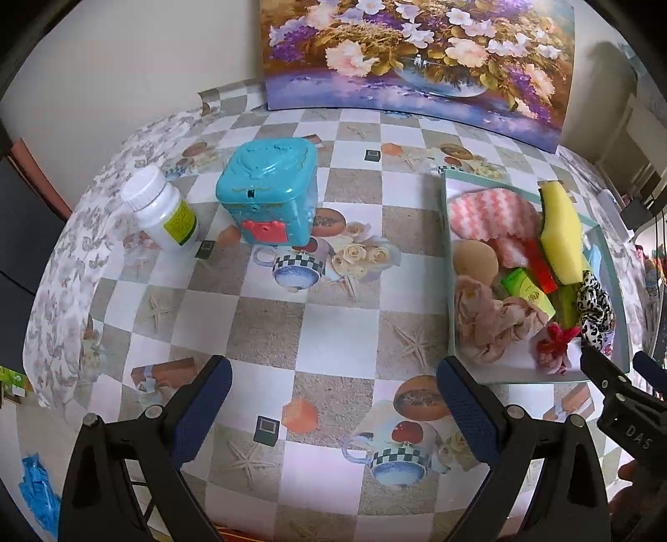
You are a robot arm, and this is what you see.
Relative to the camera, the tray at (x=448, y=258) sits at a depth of 9 inches.
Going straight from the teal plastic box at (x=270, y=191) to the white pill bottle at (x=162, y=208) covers 5 inches.
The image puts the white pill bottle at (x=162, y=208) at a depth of 8 inches.
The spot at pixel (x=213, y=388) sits 4 inches from the camera.
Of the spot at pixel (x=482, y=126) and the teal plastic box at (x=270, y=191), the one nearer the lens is the teal plastic box at (x=270, y=191).
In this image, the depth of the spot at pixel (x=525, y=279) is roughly 8 inches.
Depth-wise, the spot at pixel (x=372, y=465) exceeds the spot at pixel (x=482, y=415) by 4 inches.
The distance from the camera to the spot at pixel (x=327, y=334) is 9 inches.
